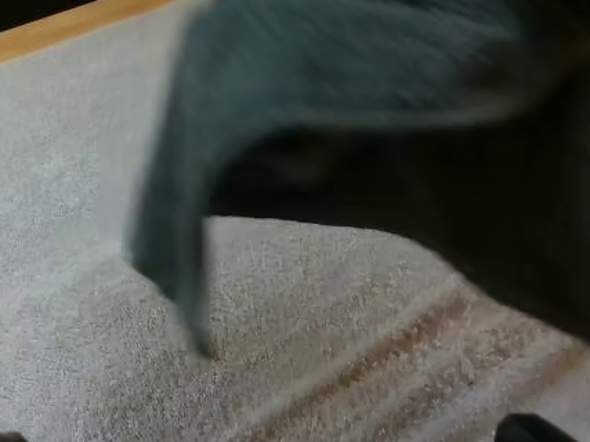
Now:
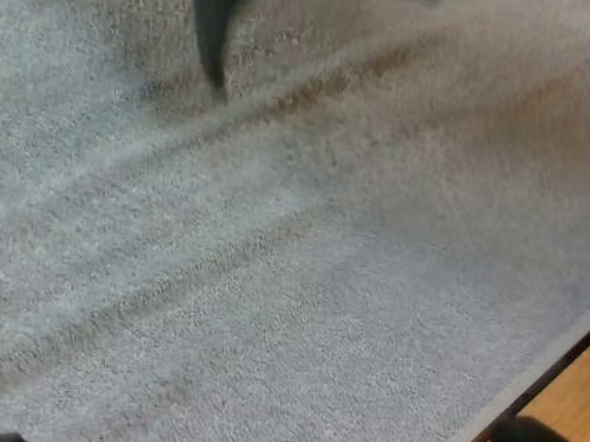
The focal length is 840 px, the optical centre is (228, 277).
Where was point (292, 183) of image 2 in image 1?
[431, 410]
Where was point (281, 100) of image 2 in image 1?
[406, 329]
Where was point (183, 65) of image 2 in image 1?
[309, 314]
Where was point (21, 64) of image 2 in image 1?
[167, 341]
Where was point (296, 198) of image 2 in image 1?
[438, 425]
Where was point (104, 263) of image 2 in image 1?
out of view
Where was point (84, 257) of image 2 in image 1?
out of view
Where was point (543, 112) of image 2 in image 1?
out of view
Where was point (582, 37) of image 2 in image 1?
out of view
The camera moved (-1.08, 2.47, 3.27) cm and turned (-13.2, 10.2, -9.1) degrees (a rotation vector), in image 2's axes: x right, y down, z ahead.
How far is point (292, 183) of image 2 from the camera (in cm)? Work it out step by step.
Same point in image 1: (431, 410)
Lens distortion: small
With the camera's turn undone = (431, 410) rotated by (13.2, -10.2, 9.1) degrees = (269, 232)
Disparity in y = 232 - 183 = 49 px
Pixels from centre = 232 - 277 = -45 px
Depth = (focal length · move down - pixels from centre · move ahead) / disparity = (840 · 2.47 - (-45) · 3.27) / 49 = (2074.8 - (-147.15)) / 49 = 2221.95 / 49 = 45.3 cm
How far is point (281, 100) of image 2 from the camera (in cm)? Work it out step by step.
Same point in image 1: (406, 329)
Lens distortion: small
With the camera's turn undone = (406, 329) rotated by (13.2, -10.2, 9.1) degrees = (260, 151)
Disparity in y = 151 - 100 = 51 px
Pixels from centre = 151 - 277 = -126 px
Depth = (focal length · move down - pixels from centre · move ahead) / disparity = (840 · 2.47 - (-126) · 3.27) / 51 = (2074.8 - (-412.02)) / 51 = 2486.82 / 51 = 48.8 cm
